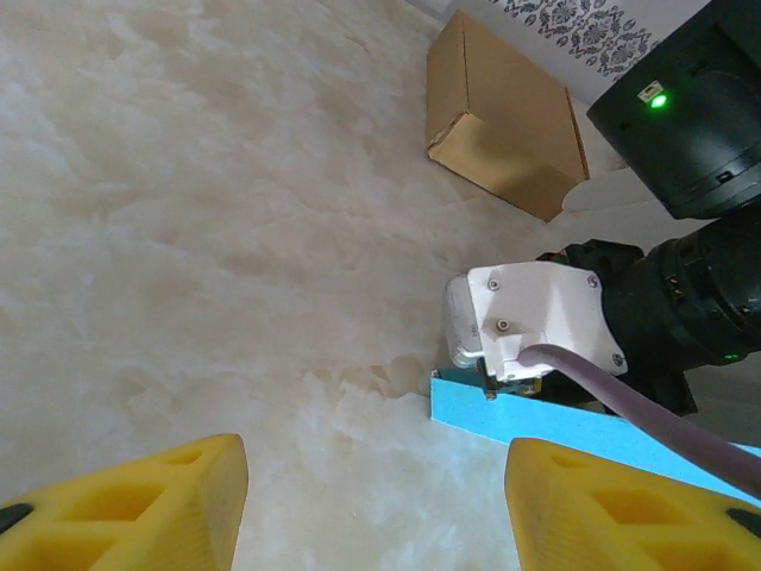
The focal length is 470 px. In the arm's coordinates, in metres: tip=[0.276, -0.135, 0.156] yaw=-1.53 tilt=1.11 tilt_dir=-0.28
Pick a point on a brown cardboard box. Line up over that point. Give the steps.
Brown cardboard box: at (501, 125)
Going straight down, the gripper lands at: (193, 521)
Gap right in the image: about 0.171 m
Gap up in the image: about 0.297 m
Image right, in the arm's axes = (cos(yaw), sin(yaw)) = (cos(-1.53), sin(-1.53)) = (0.041, -0.999)
Image up, in the arm's axes = (-sin(yaw), cos(yaw)) = (0.999, 0.041)
Move = gap right * image right + gap up * image up = 0.171 * (0.041, -0.999) + 0.297 * (0.999, 0.041) = (0.304, -0.159) m
New position = tip + move = (0.276, -0.135) + (0.304, -0.159) = (0.580, -0.294) m
Length of the move = sqrt(0.304^2 + (-0.159)^2) = 0.343 m
Lined up to begin with (within 0.02 m)? 0.343 >= 0.02, so no
